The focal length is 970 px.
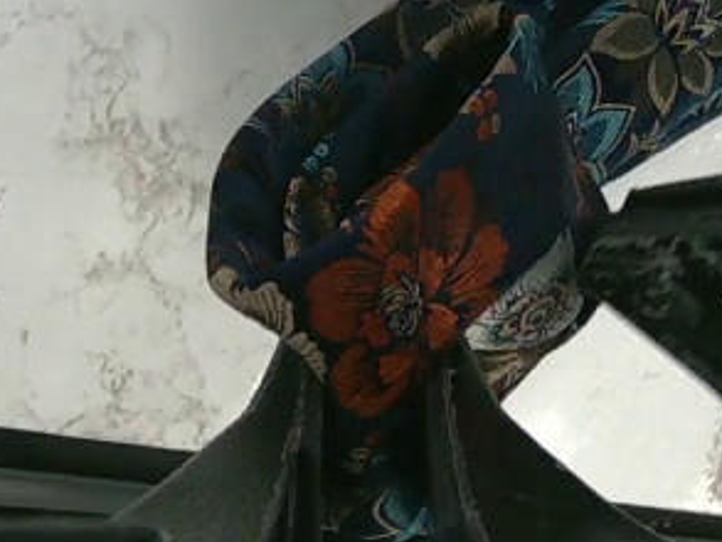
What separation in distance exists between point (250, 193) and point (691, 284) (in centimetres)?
6.5

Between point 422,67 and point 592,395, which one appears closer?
point 422,67

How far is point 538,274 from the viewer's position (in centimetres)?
13.5

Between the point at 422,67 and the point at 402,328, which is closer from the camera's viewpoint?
the point at 402,328

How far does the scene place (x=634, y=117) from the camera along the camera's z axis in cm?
18.7

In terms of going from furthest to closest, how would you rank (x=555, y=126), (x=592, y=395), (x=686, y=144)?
(x=592, y=395)
(x=686, y=144)
(x=555, y=126)

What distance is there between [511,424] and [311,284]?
0.091 feet

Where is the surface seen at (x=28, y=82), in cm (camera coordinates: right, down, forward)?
(-6.6, -3.8, 19.4)

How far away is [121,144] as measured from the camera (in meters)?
0.204

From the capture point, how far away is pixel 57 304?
22.2 cm

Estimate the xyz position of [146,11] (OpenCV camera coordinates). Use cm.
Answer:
(-4.2, -5.1, 19.0)

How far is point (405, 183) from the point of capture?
120mm

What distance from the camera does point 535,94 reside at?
0.454 feet

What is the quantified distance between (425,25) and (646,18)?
1.93 inches

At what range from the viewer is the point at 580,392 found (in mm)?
265

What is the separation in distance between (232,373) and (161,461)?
3.3 centimetres

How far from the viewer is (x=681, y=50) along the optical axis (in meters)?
0.186

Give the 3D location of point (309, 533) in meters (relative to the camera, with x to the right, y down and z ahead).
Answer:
(-0.004, 0.023, 0.085)

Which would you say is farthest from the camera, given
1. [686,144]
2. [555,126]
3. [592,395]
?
[592,395]

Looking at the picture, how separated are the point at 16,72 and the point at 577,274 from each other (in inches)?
4.67

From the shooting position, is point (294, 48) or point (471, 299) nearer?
point (471, 299)

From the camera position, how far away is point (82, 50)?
0.630ft

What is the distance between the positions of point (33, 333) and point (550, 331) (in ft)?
0.427
